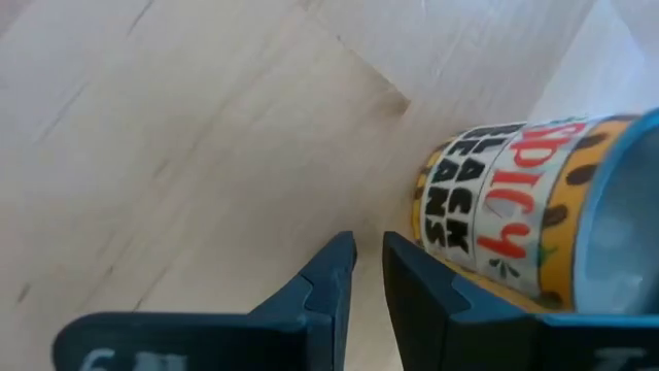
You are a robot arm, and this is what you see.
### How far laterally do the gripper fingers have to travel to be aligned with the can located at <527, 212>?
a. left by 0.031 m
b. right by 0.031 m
b

